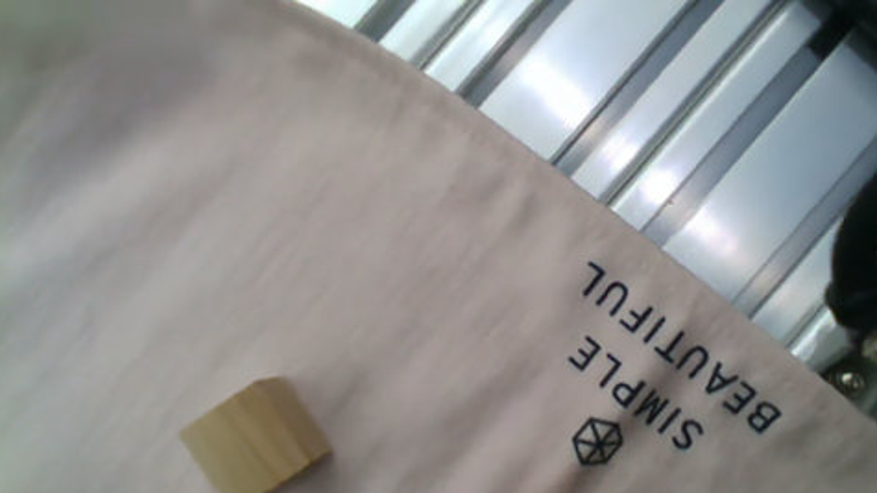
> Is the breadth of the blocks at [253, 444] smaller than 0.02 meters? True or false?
False
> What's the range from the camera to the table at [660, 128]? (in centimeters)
28.9 centimeters.
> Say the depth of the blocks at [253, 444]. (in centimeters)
It's 25.3 centimeters away.
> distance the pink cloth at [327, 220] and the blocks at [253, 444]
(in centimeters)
It's about 7.8 centimeters.
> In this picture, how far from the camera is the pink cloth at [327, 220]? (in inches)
Roughly 11.1 inches.
